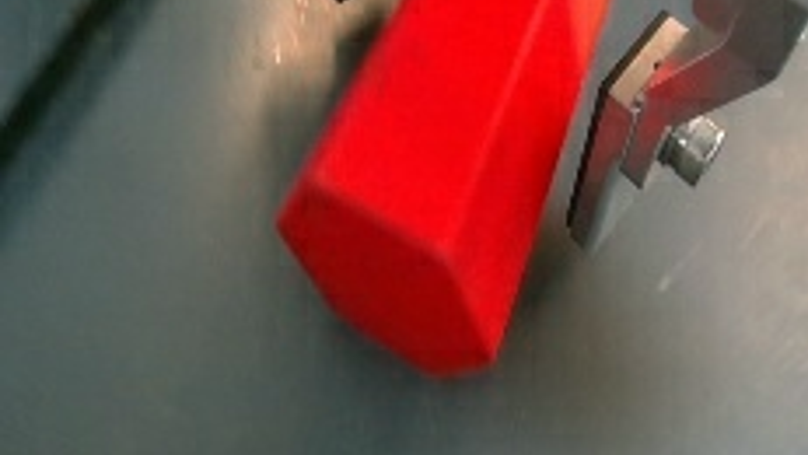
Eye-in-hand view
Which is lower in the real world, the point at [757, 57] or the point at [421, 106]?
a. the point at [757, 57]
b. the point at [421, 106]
b.
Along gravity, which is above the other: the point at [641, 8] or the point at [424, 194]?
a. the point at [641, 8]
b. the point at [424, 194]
b.
